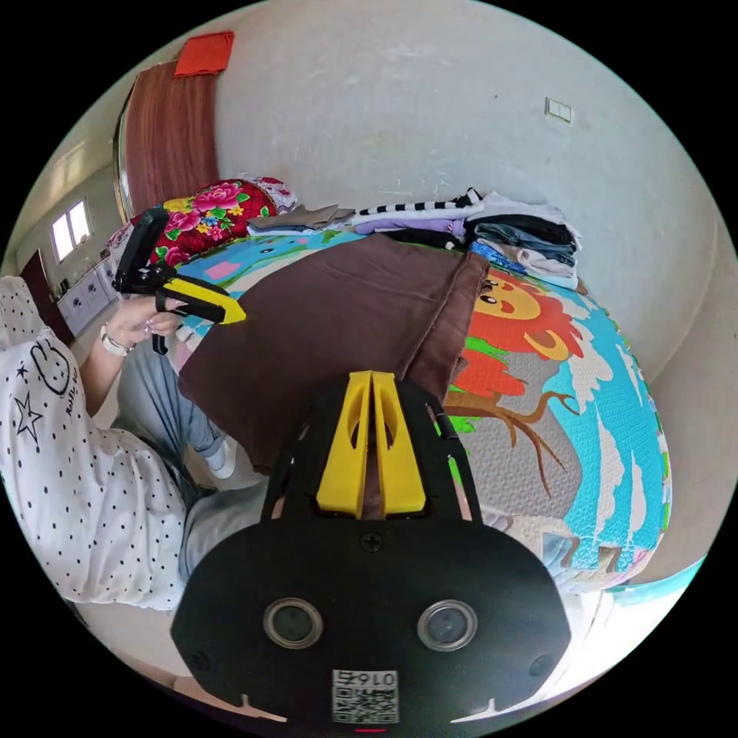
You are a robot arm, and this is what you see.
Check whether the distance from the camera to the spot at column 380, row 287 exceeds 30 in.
No

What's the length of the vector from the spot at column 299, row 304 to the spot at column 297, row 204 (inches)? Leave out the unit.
46.2

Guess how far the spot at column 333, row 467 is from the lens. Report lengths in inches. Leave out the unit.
2.7

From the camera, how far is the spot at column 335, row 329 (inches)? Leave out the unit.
10.0

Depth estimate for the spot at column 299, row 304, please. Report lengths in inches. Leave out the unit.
11.3

